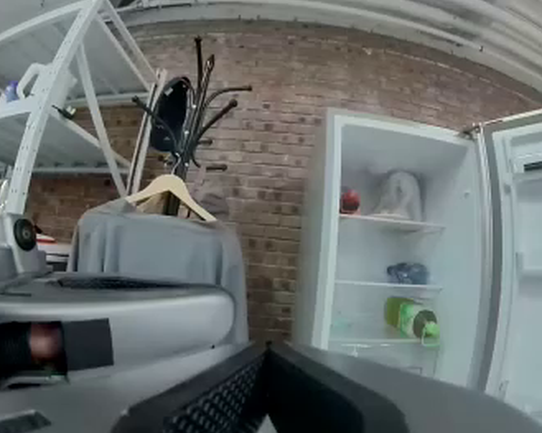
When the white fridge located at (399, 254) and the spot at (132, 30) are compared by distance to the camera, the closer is the white fridge located at (399, 254).
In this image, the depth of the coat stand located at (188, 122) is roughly 742 mm.
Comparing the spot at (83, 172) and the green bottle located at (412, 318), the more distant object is the spot at (83, 172).
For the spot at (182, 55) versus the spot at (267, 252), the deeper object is the spot at (182, 55).
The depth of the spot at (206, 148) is 1216 mm.
